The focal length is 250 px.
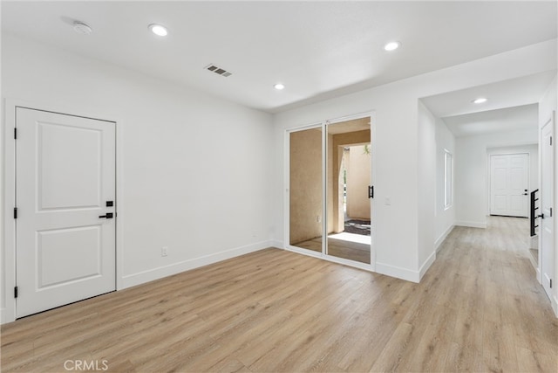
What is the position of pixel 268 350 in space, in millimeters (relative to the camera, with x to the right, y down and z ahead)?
(-89, 1335, 2004)

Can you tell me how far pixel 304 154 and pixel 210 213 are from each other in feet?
7.37

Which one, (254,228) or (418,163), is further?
(254,228)

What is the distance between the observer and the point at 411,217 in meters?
3.43

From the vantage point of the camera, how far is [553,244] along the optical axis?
2.68 m

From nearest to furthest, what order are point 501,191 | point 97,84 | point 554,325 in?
1. point 554,325
2. point 97,84
3. point 501,191

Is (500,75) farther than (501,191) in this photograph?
No

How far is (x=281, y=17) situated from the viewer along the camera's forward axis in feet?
7.13

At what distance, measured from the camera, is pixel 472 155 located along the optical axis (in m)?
7.43

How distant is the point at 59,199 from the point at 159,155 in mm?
1209

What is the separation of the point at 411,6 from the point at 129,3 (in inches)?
91.6

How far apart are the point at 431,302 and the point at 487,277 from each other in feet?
4.83

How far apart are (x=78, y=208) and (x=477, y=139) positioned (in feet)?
31.5

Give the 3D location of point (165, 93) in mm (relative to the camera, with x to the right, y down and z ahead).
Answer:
(-1648, -1351, 3564)

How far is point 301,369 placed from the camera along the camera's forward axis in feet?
5.89

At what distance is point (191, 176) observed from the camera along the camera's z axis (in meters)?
3.88

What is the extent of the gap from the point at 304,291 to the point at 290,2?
9.96ft

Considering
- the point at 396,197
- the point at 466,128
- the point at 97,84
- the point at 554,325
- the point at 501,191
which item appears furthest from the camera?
the point at 501,191

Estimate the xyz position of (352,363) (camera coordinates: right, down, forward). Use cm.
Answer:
(56, 134, 186)

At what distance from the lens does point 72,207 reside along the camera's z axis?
2.82 meters

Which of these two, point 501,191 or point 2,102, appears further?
point 501,191

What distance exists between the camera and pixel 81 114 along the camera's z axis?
284 centimetres

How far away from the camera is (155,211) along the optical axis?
348 cm
